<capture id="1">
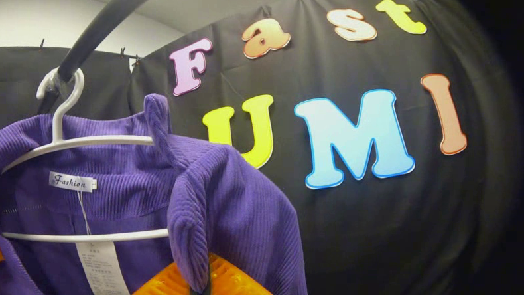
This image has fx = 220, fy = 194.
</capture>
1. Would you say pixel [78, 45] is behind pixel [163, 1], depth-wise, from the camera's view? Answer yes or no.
no
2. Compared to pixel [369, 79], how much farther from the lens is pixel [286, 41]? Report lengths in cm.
13.7
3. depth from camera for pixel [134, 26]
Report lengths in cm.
190.7
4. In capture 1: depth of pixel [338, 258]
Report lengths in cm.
64.4
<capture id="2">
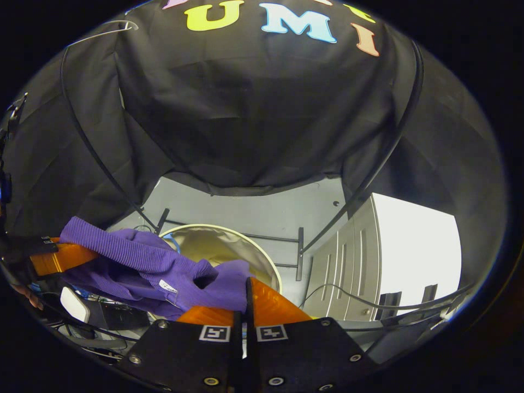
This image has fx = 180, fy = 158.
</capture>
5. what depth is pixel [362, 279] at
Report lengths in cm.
33.0
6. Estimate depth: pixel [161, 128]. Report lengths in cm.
76.1
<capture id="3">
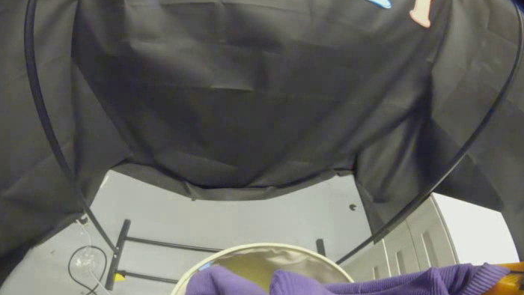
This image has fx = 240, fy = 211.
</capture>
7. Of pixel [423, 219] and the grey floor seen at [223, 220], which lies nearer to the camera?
pixel [423, 219]
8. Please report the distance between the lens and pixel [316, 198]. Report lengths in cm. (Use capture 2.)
105.3
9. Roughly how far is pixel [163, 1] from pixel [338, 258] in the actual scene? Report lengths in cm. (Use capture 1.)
303.7
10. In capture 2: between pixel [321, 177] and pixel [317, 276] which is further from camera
pixel [321, 177]
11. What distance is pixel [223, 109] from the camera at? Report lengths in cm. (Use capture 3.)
80.1
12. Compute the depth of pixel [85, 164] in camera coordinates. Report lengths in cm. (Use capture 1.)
14.4
